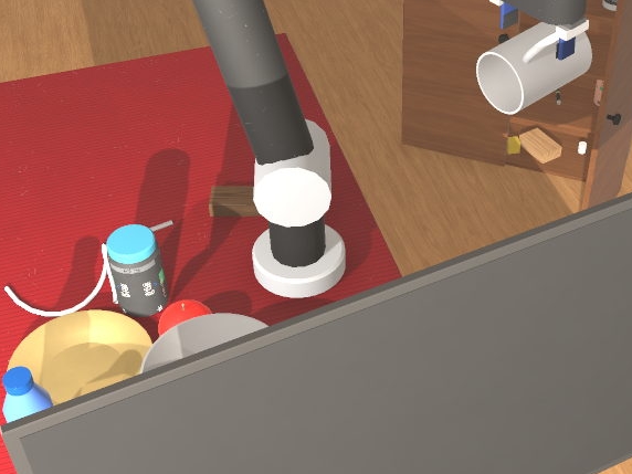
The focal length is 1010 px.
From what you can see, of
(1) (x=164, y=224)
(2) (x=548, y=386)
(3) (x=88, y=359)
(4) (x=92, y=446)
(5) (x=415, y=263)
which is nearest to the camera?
(4) (x=92, y=446)

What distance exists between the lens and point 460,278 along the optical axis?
2.360 feet

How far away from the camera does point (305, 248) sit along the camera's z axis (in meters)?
1.330

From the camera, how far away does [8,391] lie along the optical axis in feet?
3.540

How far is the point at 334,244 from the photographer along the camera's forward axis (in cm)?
138.0

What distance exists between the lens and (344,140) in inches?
115.61

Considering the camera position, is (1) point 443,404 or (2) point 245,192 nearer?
(1) point 443,404

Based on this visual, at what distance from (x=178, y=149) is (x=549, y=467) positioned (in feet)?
2.836

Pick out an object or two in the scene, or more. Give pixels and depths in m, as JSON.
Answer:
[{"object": "block", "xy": [232, 201], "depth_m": 1.476}, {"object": "mug", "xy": [529, 67], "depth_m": 1.138}, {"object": "jar", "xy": [137, 271], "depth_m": 1.281}]

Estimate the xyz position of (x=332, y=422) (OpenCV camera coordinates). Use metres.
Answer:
(0.012, 0.139, 0.759)

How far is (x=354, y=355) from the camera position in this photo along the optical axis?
72.0 centimetres

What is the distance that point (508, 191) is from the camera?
8.979 ft

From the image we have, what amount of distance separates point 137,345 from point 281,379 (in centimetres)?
62.1

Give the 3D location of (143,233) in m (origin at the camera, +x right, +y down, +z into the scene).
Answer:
(-0.220, -0.004, 1.295)

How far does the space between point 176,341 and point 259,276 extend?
0.635 ft

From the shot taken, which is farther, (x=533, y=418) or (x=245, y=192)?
(x=245, y=192)

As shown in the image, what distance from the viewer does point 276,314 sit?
133.7cm

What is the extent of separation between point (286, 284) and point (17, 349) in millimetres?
350
